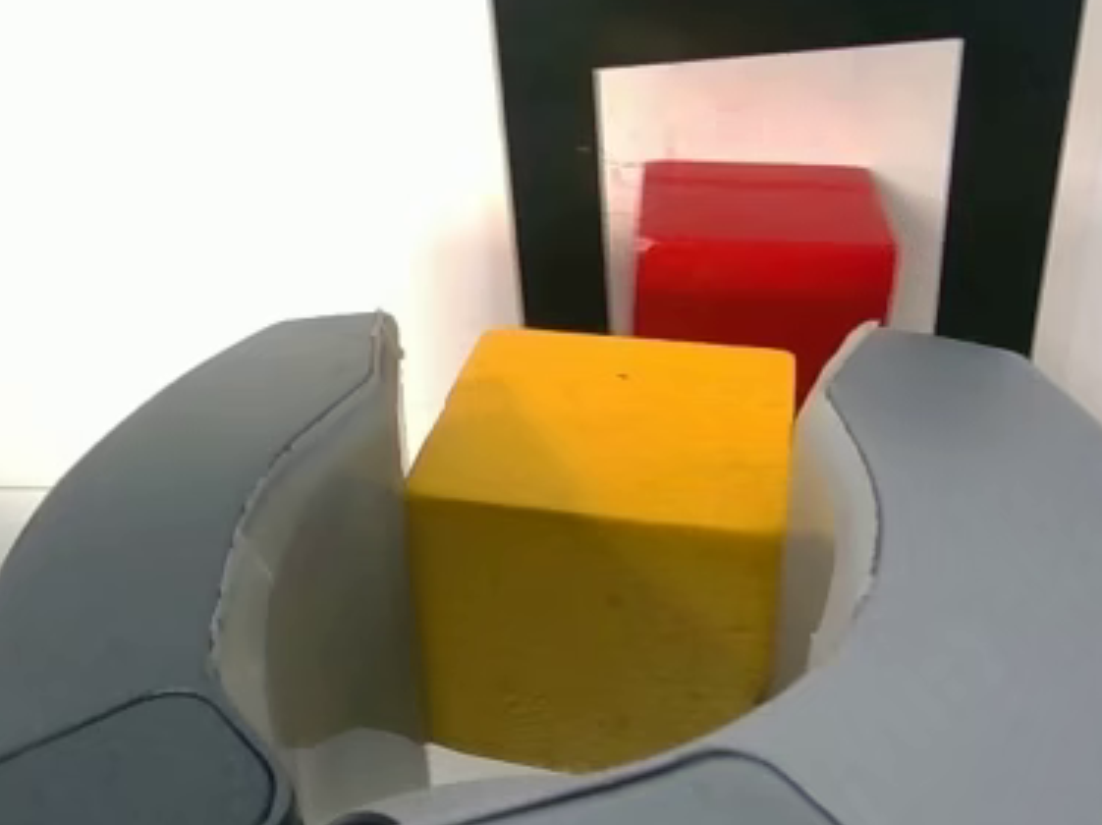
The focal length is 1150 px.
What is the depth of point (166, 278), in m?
0.25
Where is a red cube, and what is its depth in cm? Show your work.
Position in the image: (758, 254)
Endpoints: (638, 275), (891, 288)
Span in the image = sqrt((891 - 638)^2 + (288 - 275)^2) = 253 px
Real span ≈ 3.9 cm
Distance = focal length * real span / span in the image = 1150 * 3.9 / 253 = 17.7 cm
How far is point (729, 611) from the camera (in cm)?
11.2
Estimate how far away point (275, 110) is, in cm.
22.4
